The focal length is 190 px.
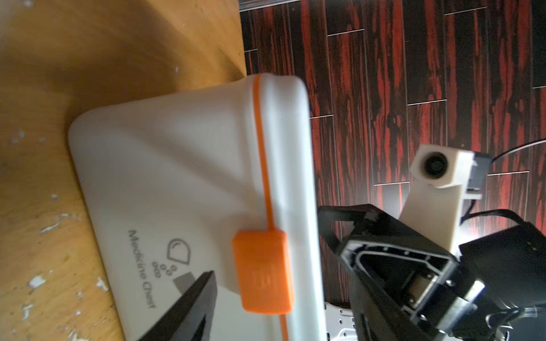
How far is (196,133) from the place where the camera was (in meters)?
0.10

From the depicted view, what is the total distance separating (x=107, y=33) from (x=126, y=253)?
0.16m

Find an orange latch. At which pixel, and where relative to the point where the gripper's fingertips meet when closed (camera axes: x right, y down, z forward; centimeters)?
[263,280], offset (-0.9, 0.7, 1.3)

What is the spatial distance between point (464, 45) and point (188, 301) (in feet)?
2.73

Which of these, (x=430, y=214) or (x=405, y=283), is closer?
(x=405, y=283)

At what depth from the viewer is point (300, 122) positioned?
0.10 metres

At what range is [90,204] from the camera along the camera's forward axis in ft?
0.40

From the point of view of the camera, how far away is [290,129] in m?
0.10

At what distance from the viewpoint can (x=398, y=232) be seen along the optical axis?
167 millimetres

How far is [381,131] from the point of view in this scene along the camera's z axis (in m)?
0.60

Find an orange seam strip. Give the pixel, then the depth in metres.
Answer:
[260, 141], 0.097 metres

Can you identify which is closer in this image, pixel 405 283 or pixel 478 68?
pixel 405 283

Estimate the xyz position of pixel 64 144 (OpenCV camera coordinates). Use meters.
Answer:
(-0.135, -0.017, 0.120)

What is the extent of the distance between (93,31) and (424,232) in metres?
0.31

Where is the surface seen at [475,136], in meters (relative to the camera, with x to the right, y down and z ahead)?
(0.580, -0.102, 0.567)

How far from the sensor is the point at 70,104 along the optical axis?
0.412 feet

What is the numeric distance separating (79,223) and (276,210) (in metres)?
0.13

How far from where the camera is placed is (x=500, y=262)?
0.17m

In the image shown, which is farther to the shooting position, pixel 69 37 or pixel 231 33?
pixel 231 33
